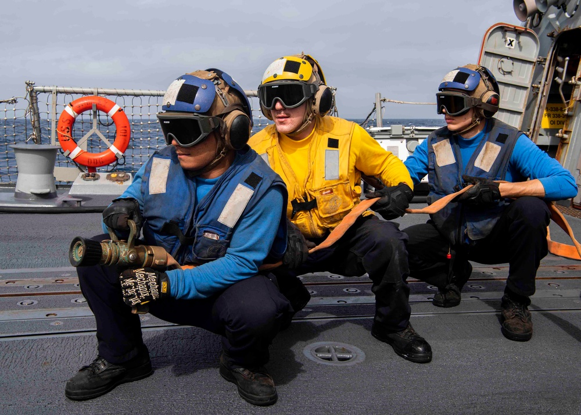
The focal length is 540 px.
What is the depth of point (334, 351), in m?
2.697
